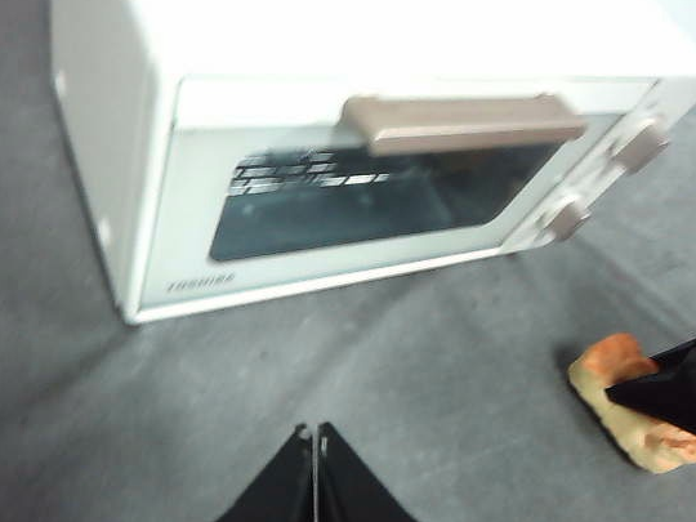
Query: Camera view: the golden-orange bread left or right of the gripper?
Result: Looks like right.
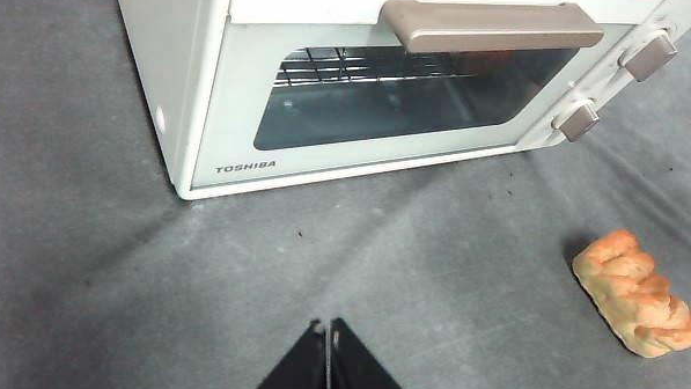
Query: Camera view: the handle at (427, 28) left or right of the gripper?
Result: Looks like right.
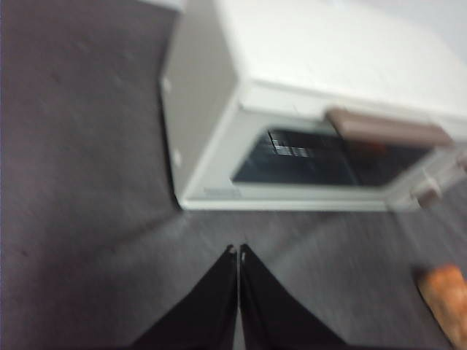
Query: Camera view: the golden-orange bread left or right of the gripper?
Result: Looks like right.
